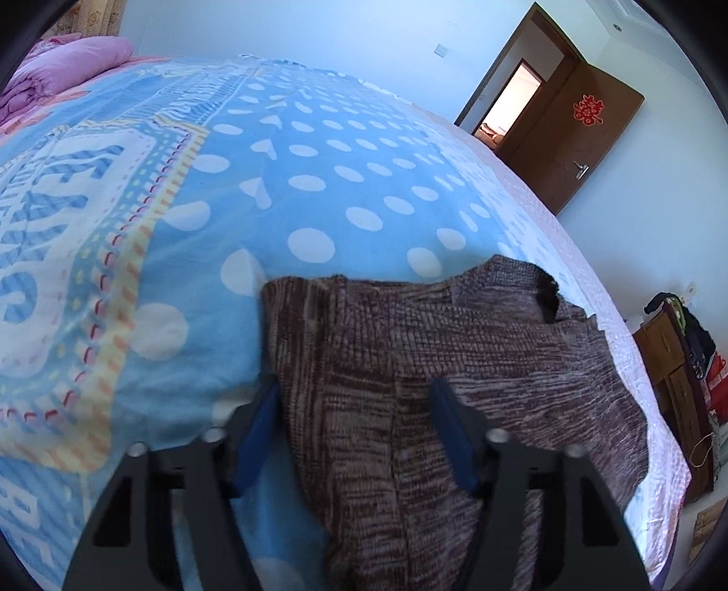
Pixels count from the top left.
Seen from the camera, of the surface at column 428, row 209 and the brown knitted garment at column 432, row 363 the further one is the surface at column 428, row 209.
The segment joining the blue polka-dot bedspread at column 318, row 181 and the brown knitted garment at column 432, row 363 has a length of 172mm.
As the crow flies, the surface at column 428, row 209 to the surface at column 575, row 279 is 369mm.
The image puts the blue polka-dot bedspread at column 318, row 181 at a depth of 214mm.
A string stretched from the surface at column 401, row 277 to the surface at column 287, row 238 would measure 79mm.
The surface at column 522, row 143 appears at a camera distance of 1969mm.
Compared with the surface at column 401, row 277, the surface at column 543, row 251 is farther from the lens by 185mm.
